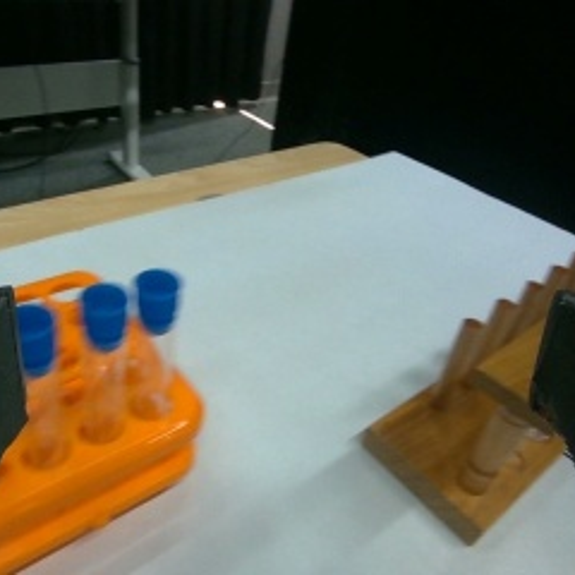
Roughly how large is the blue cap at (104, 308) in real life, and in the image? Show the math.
True size ≈ 2.2 cm
Endpoints: (104, 283), (104, 350)
Apparent size = 350 - 283 = 67 px
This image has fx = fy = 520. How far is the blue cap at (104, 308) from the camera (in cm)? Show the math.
Depth = focal length · true size / apparent size = 520 · 2.2 / 67 = 17.1 cm
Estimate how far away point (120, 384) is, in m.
0.19
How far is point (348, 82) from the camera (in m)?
1.46
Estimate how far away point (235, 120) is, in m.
2.48
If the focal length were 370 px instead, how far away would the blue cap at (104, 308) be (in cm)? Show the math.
Depth = focal length · true size / apparent size = 370 · 2.2 / 67 = 12.1 cm
